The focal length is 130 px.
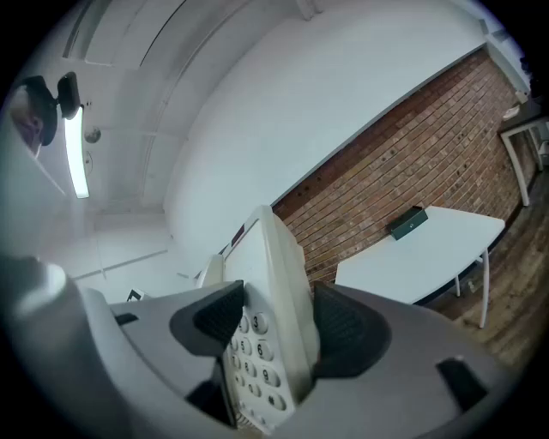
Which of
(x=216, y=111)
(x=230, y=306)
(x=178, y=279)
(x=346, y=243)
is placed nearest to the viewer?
(x=230, y=306)

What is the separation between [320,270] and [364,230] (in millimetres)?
483

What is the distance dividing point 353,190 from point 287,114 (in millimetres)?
743

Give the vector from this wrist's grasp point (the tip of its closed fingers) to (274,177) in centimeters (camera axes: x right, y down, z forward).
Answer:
(-0.4, -37.3, 83.9)

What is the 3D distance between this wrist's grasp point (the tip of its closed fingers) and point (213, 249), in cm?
163.6

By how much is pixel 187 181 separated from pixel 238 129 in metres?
1.135

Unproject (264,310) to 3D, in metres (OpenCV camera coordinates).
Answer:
(-0.008, 0.060, 0.076)

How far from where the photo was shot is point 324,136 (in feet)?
2.382

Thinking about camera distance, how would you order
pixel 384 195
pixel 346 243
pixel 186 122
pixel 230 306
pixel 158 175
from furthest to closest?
pixel 158 175 → pixel 186 122 → pixel 346 243 → pixel 384 195 → pixel 230 306

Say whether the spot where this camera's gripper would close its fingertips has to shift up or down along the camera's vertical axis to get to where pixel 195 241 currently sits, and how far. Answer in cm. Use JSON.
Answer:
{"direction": "down", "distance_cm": 25.7}

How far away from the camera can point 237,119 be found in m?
1.036

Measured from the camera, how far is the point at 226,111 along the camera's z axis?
3.567 feet

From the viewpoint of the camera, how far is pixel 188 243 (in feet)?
6.127

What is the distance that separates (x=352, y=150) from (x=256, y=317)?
1.053 m

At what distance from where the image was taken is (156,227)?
7.038 feet

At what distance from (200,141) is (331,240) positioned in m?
1.863

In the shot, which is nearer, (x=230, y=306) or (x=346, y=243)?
(x=230, y=306)

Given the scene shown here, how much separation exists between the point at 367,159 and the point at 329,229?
57.9 cm

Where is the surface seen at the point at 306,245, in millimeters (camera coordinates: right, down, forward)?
(254, 212, 1062)

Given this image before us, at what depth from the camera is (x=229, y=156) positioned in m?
1.139

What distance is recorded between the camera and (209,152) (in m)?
1.282

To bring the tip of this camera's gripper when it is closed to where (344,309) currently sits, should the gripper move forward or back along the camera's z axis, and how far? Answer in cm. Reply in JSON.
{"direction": "back", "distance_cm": 5.0}

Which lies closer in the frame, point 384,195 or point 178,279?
point 384,195

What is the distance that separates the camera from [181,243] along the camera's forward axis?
80.38 inches

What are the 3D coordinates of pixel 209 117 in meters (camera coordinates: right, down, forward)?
(-0.811, -1.261, 1.229)

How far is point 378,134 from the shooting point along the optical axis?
2.166ft
